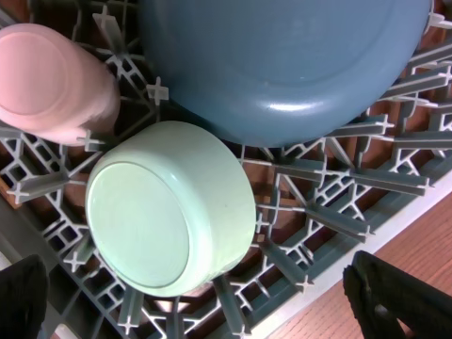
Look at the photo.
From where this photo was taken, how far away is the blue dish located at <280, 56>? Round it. 18 cm
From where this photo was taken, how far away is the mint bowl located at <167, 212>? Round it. 17 cm
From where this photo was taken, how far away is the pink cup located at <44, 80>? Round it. 16 cm
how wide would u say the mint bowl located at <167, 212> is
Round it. 11 cm
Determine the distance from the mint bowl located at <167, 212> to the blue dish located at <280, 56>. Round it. 11 cm
